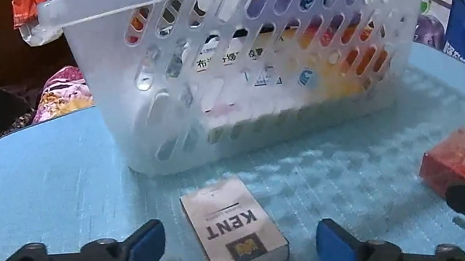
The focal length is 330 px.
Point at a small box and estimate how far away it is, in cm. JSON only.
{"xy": [242, 244], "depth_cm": 14.7}
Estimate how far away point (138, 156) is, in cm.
21.0
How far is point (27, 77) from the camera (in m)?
1.99
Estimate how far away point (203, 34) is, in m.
0.17
